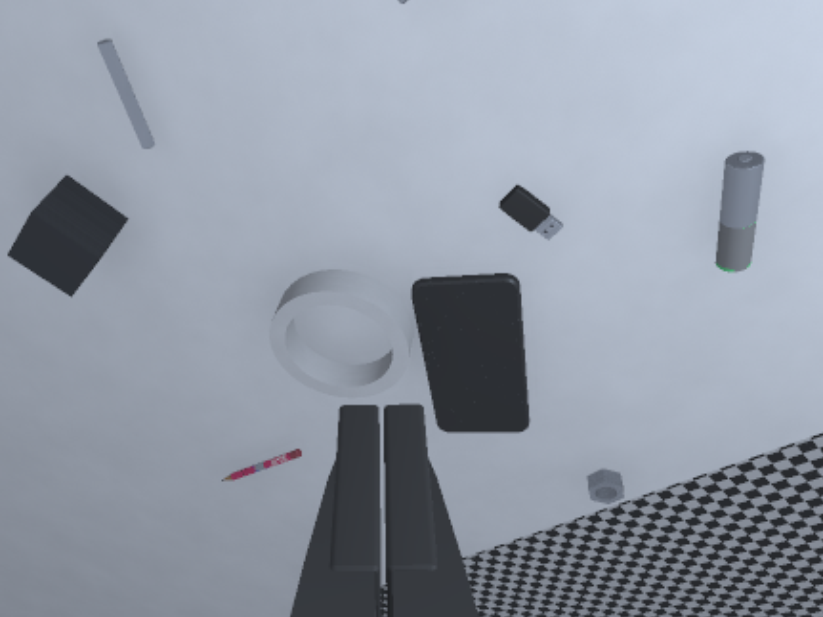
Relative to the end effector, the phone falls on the right.
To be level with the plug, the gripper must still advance 12 inches.
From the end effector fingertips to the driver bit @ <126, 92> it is 14 inches.
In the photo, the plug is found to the right of the gripper.
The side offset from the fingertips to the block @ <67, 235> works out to 7 inches left.
